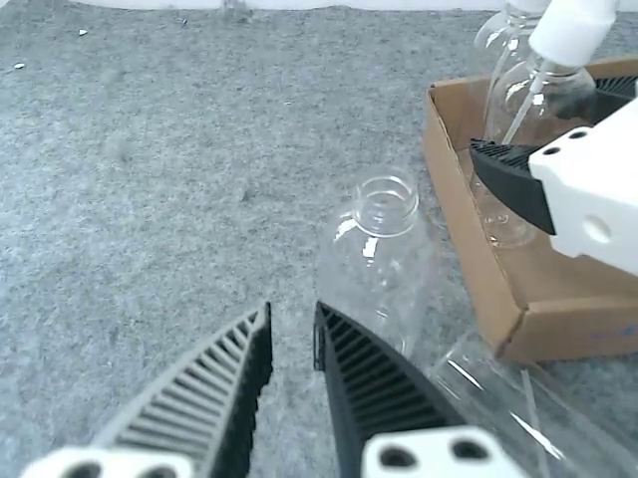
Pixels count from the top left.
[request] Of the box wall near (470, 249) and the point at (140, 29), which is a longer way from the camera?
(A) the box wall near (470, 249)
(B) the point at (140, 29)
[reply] B
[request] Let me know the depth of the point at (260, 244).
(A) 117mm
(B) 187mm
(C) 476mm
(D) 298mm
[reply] D
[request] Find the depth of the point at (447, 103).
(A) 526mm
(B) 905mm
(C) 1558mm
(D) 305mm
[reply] D
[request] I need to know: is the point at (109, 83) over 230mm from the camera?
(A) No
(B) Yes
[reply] B
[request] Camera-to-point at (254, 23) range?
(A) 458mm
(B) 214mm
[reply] A
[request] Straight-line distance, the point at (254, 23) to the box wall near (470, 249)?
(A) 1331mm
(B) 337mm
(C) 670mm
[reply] B
